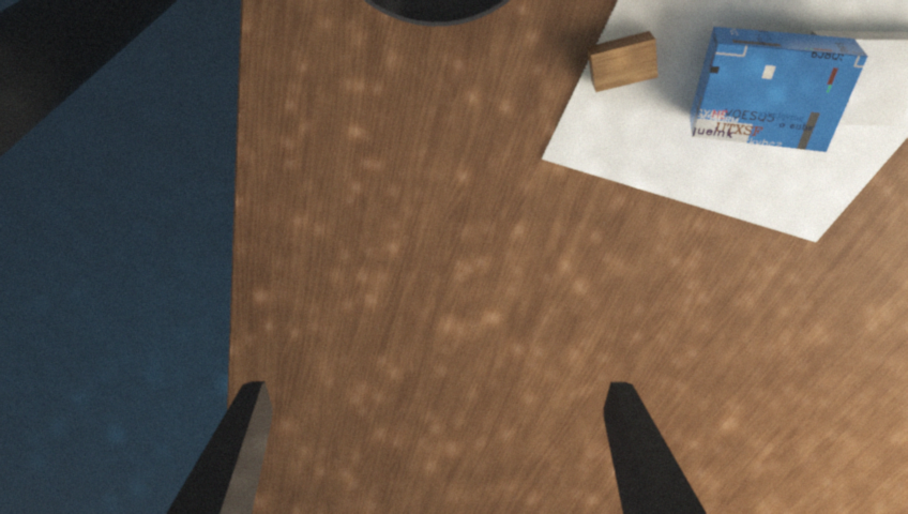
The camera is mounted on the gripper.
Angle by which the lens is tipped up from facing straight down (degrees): 38
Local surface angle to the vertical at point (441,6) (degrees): 28
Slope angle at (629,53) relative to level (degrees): 0
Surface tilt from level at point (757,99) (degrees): 14
